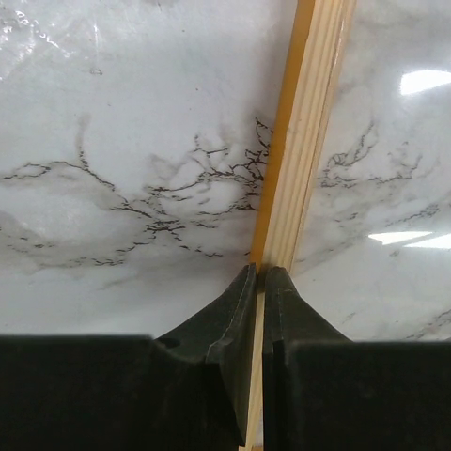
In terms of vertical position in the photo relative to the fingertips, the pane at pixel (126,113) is further up.
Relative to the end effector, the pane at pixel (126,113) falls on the left.
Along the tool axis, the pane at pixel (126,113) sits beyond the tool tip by 1.4 in.
